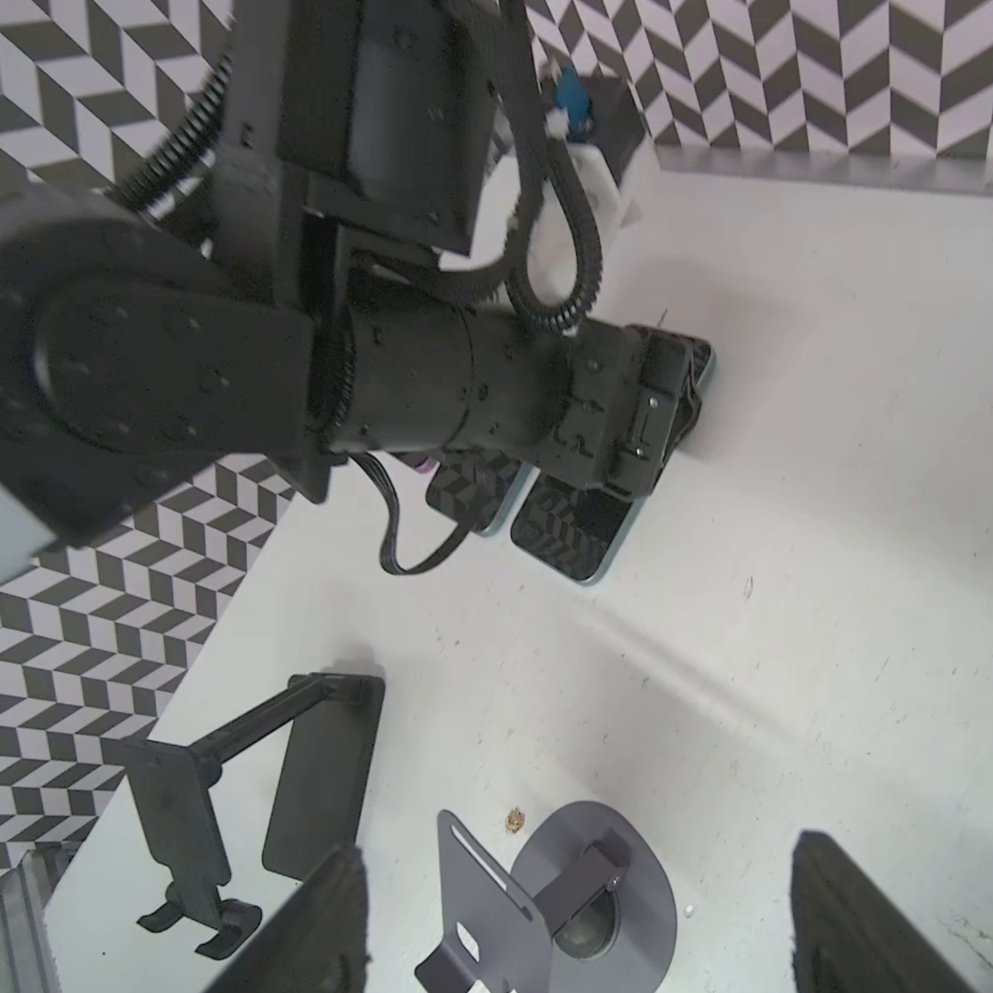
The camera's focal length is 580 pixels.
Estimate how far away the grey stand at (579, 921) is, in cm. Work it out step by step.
True size ≈ 9.8 cm
Edge pixels: (443, 930), (674, 916)
Size in the image = √((674 − 443)² + (930 − 916)²) = 231 px
Depth = focal length × true size ÷ size in the image = 580 × 9.8 ÷ 231 = 24.6 cm
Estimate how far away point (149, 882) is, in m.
0.418
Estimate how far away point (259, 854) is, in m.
0.376
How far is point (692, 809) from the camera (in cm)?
26.3
